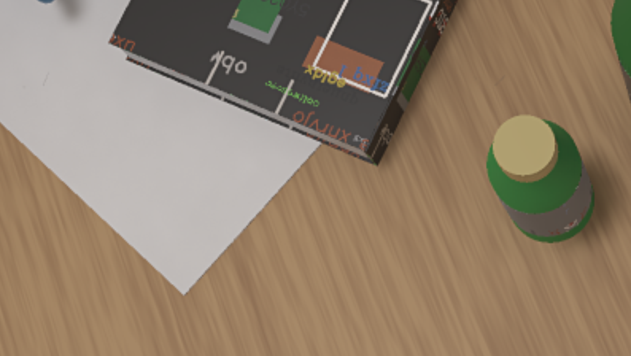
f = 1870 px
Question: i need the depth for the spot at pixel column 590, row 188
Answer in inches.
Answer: The spot at pixel column 590, row 188 sits 38.0 in from the camera.

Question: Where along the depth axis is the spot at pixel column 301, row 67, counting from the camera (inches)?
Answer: The distance from the camera to the spot at pixel column 301, row 67 is 39.8 in.

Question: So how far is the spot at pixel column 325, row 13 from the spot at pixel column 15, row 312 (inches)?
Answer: As the crow flies, the spot at pixel column 325, row 13 to the spot at pixel column 15, row 312 is 9.4 in.

